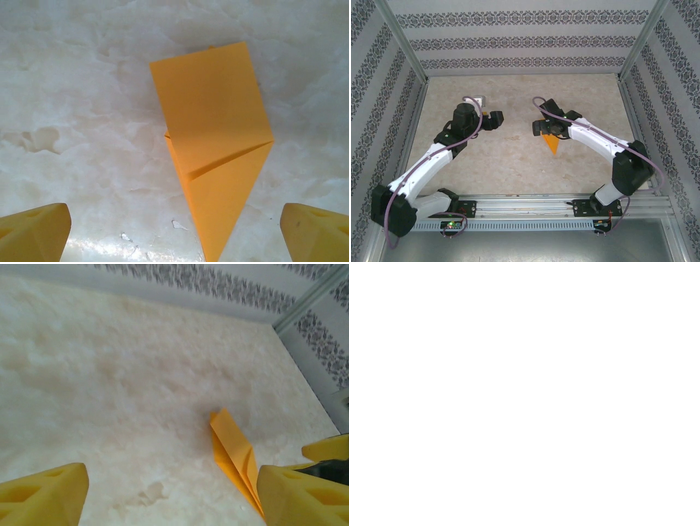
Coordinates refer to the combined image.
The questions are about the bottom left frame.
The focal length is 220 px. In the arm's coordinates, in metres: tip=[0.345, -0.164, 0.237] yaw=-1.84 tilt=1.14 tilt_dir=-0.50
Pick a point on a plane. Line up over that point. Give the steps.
Plane: pixel (234, 452)
Where the gripper would land: (89, 521)
Error right in the image ≈ 0.223 m
Error up in the image ≈ 0.120 m
Image right, in the arm's axes = (cos(yaw), sin(yaw)) = (cos(-1.84), sin(-1.84)) = (-0.266, -0.964)
Image up, in the arm's axes = (-sin(yaw), cos(yaw)) = (0.964, -0.266)
Move = error right * image right + error up * image up = 0.223 * (-0.266, -0.964) + 0.120 * (0.964, -0.266) = (0.056, -0.247) m
Target = tip + move = (0.345, -0.164) + (0.056, -0.247) = (0.401, -0.411) m
Distance to move = sqrt(0.056^2 + (-0.247)^2) = 0.253 m
Lined up to begin with (within 0.02 m)? 0.253 >= 0.02, so no
